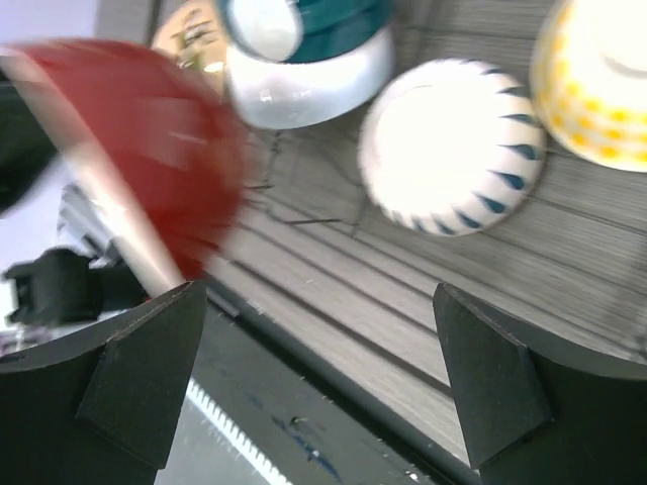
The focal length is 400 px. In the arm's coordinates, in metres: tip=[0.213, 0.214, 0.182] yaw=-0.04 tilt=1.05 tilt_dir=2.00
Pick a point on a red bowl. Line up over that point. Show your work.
Red bowl: pixel (149, 138)
Going straight down, the gripper lands at: (466, 270)
Error right in the picture ≈ -0.031 m
Error up in the picture ≈ 0.051 m
Picture right, in the arm's axes = (cos(yaw), sin(yaw)) = (cos(-0.04), sin(-0.04)) = (0.999, -0.040)
Picture up, in the arm's axes = (-sin(yaw), cos(yaw)) = (0.040, 0.999)
Move = error right × picture right + error up × picture up = -0.031 × (0.999, -0.040) + 0.051 × (0.040, 0.999) = (-0.029, 0.052) m
New position = tip + move = (0.213, 0.214) + (-0.029, 0.052) = (0.184, 0.266) m
Length of the move = √((-0.029)² + 0.052²) = 0.060 m
Lined up before the move (within 0.02 m)? 0.060 ≥ 0.02, so no
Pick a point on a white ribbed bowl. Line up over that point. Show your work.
White ribbed bowl: pixel (450, 156)
Going straight down, the gripper lands at: (466, 270)
Error right in the picture ≈ 0.017 m (as if seen from straight overhead; perspective puts the point's pixel left of the landing spot)
Error up in the picture ≈ 0.065 m
Picture right, in the arm's axes = (cos(yaw), sin(yaw)) = (cos(-0.04), sin(-0.04)) = (0.999, -0.040)
Picture up, in the arm's axes = (-sin(yaw), cos(yaw)) = (0.040, 0.999)
Move = error right × picture right + error up × picture up = 0.017 × (0.999, -0.040) + 0.065 × (0.040, 0.999) = (0.020, 0.064) m
New position = tip + move = (0.213, 0.214) + (0.020, 0.064) = (0.233, 0.278) m
Length of the move = √(0.020² + 0.064²) = 0.067 m
Lined up before the move (within 0.02 m)? 0.067 ≥ 0.02, so no
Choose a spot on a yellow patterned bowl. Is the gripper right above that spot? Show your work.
Yellow patterned bowl: pixel (589, 58)
Going straight down, the gripper lands at: (466, 270)
Error right in the picture ≈ 0.079 m
Error up in the picture ≈ 0.103 m
Picture right, in the arm's axes = (cos(yaw), sin(yaw)) = (cos(-0.04), sin(-0.04)) = (0.999, -0.040)
Picture up, in the arm's axes = (-sin(yaw), cos(yaw)) = (0.040, 0.999)
Move = error right × picture right + error up × picture up = 0.079 × (0.999, -0.040) + 0.103 × (0.040, 0.999) = (0.083, 0.100) m
New position = tip + move = (0.213, 0.214) + (0.083, 0.100) = (0.296, 0.314) m
Length of the move = √(0.083² + 0.100²) = 0.130 m
Lined up (within 0.02 m)? 0.130 ≥ 0.02, so no
